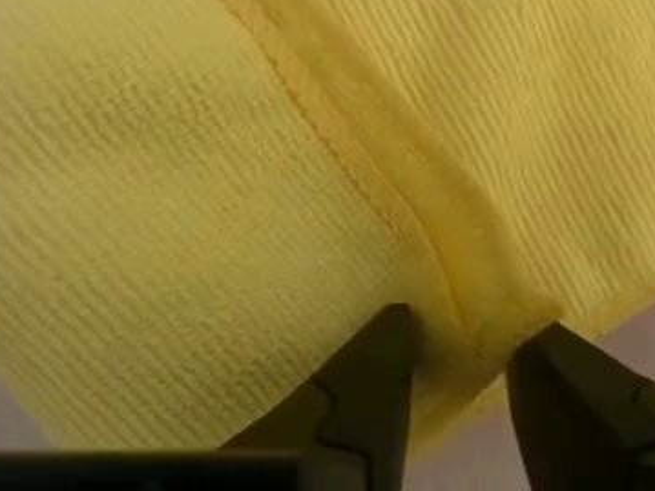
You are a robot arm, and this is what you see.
[request] Camera distance of the spot at 431,216?
[reply] 10.9 cm
[request] depth from camera for the spot at 497,327
[reply] 10.3 cm
[request] The spot at 225,254 — depth?
[reply] 11.0 cm
[request] Tell me how far it is between the spot at 70,190 and the spot at 225,254.
[reply] 2.8 cm
[request] Give me the depth of the spot at 70,190.
[reply] 10.7 cm
[request] is the spot at 62,437 further away than 20 cm from cam
[reply] No
